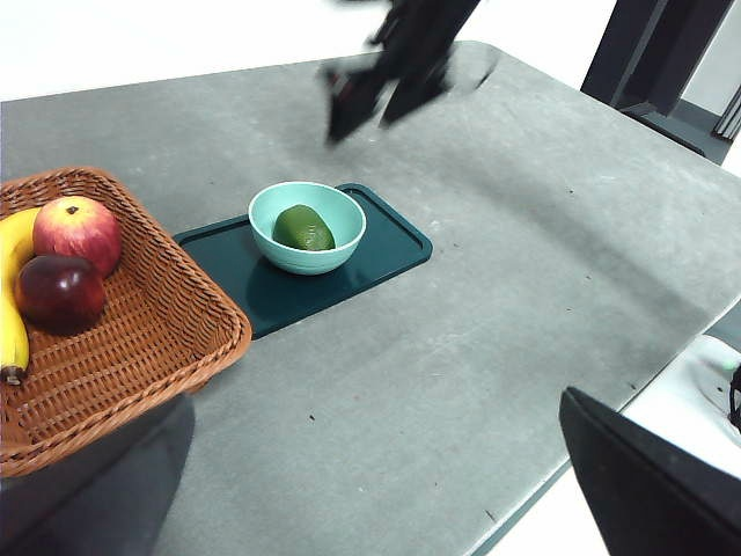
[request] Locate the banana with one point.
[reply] (x=7, y=290)
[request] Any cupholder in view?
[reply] No
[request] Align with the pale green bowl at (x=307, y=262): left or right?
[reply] Left
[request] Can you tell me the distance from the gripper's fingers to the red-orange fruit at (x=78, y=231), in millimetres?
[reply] 415 millimeters
